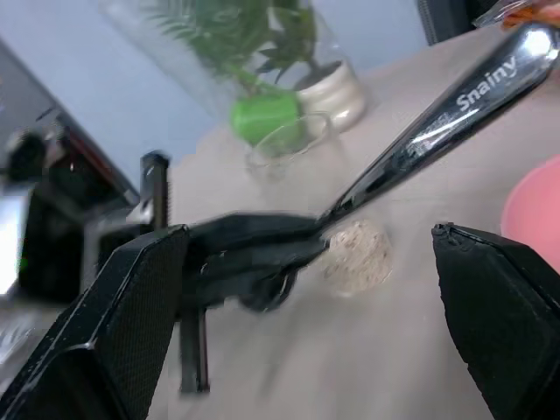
Of point (505, 232) and point (530, 327), the one sitting further away is point (505, 232).
Looking at point (541, 328) and point (510, 214), the camera sits closer to point (541, 328).
Subtracting the depth of point (277, 108) from that of point (456, 24) gives 21.0 centimeters.
From the look of it, point (204, 17) is 40.4 centimeters from the camera.
A string stretched from point (505, 232) to point (510, 214) would measure 1.4 centimeters.
Point (456, 24) and point (541, 328) are 77.2 centimeters apart.
